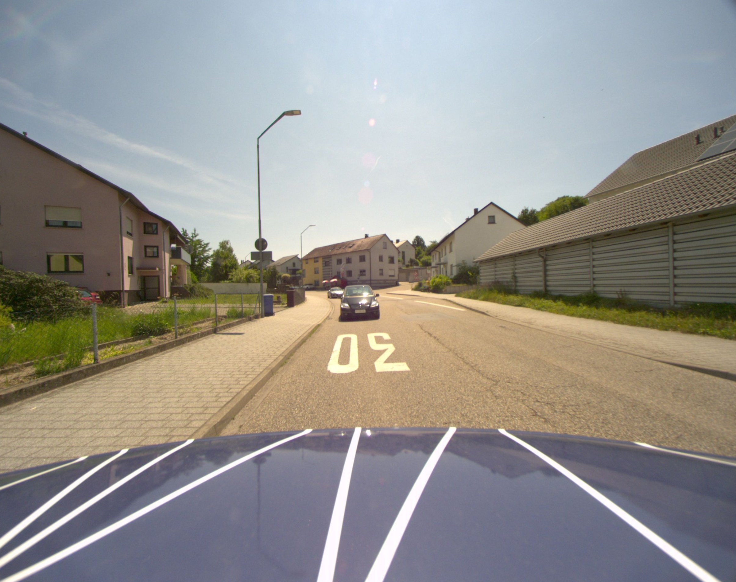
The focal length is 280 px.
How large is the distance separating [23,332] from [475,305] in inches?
689

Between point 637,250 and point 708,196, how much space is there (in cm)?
198

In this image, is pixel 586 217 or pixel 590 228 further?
pixel 586 217

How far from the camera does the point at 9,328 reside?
5925 millimetres

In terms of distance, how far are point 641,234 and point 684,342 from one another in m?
4.30

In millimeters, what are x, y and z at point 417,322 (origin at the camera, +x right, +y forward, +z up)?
(1998, 11572, -1284)

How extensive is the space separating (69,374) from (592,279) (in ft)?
49.8

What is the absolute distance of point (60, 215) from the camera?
16656 millimetres

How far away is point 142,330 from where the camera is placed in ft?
24.7

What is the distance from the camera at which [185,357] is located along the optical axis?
6.06 m

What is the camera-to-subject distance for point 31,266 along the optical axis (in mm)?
16065

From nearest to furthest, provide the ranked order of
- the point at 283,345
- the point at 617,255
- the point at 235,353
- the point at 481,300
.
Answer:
the point at 235,353 → the point at 283,345 → the point at 617,255 → the point at 481,300

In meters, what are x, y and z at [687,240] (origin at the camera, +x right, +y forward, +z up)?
(8.72, 7.94, 1.39)

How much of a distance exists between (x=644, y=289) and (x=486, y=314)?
15.8 ft

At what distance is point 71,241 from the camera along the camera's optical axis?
16819 millimetres

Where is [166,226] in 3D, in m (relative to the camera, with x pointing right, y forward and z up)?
(-17.89, 24.04, 5.66)

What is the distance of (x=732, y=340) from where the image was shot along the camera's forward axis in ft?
19.7

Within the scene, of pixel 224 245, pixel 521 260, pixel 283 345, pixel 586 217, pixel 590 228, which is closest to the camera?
pixel 283 345

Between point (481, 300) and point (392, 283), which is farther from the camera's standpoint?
point (392, 283)

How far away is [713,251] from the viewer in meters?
7.42

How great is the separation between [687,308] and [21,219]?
3074 centimetres

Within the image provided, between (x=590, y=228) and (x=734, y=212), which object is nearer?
(x=734, y=212)

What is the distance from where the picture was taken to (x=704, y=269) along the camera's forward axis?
7606mm
